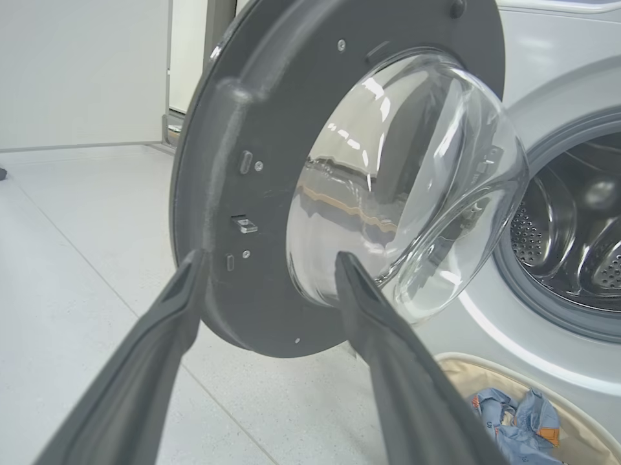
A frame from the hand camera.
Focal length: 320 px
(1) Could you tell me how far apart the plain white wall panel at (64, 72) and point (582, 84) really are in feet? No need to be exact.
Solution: roughly 6 feet
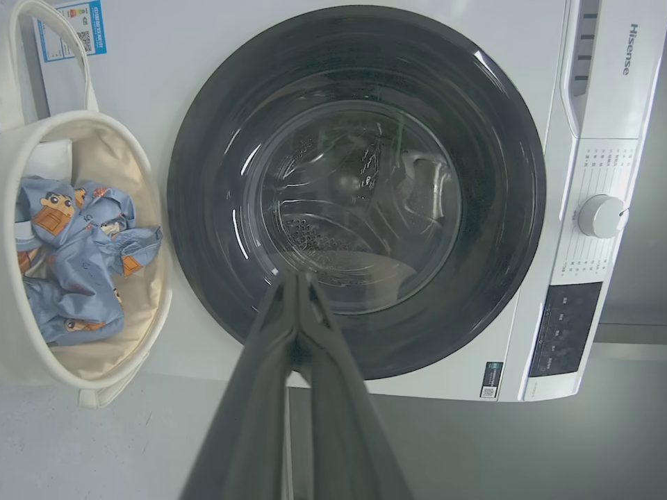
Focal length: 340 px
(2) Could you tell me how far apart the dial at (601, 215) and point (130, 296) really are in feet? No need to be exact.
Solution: roughly 2 feet
